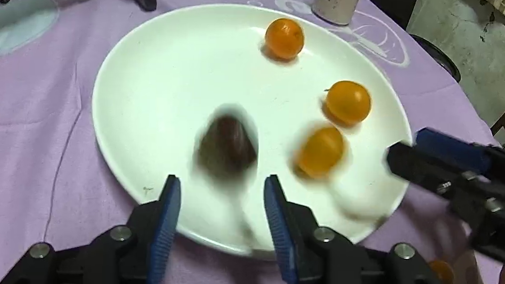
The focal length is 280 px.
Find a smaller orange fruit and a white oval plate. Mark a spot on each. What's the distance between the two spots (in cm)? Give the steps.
Smaller orange fruit: pixel (284, 39), depth ≈ 25.4 cm
White oval plate: pixel (192, 61), depth ≈ 25.3 cm
Difference across the image ≈ 9.0 cm
Depth difference = 25.4 - 25.3 = 0.1 cm
Distance = √(difference across the image² + depth difference²) = √(9.0² + 0.1²) = 9.0 cm
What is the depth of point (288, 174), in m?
0.188
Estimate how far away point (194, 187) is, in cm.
17.1
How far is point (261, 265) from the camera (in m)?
0.147
